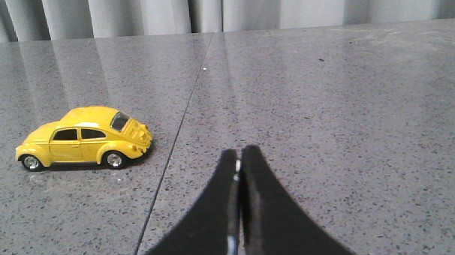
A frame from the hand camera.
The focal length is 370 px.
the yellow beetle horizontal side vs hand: left
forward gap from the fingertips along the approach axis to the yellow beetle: 0.16 m
